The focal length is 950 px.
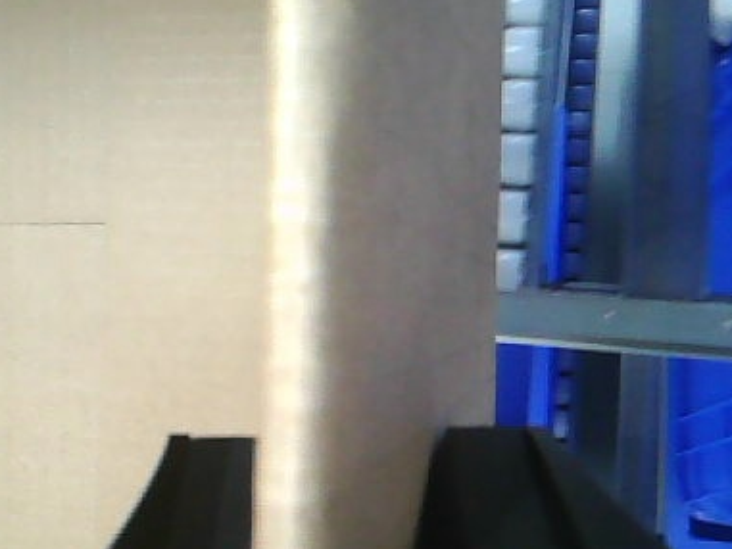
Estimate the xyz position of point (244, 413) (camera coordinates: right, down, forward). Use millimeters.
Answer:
(-41, 47, 330)

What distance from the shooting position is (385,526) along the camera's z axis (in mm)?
94

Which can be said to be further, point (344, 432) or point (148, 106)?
point (148, 106)

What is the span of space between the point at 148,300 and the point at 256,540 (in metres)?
0.263

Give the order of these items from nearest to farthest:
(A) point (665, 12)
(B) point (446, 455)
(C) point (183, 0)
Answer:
(B) point (446, 455), (C) point (183, 0), (A) point (665, 12)

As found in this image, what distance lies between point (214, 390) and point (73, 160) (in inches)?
3.88

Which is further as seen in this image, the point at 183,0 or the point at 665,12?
the point at 665,12

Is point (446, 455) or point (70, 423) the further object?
point (70, 423)

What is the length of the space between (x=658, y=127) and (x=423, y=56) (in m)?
0.413

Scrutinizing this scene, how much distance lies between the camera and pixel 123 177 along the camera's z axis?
13.42 inches

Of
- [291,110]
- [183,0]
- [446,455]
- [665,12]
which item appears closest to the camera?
[291,110]

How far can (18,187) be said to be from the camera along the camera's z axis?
35.4 centimetres

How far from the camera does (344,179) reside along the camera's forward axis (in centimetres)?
8.3

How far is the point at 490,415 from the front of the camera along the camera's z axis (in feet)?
0.527

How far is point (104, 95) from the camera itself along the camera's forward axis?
343 mm

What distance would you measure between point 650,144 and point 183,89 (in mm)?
257

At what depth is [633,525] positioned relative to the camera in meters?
0.092

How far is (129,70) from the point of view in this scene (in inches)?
13.37

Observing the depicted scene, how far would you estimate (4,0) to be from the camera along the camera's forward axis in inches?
13.93

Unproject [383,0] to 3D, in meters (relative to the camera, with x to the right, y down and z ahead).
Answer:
(0.002, -0.025, 0.089)

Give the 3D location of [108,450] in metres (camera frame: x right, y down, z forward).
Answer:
(-0.091, 0.062, 0.343)
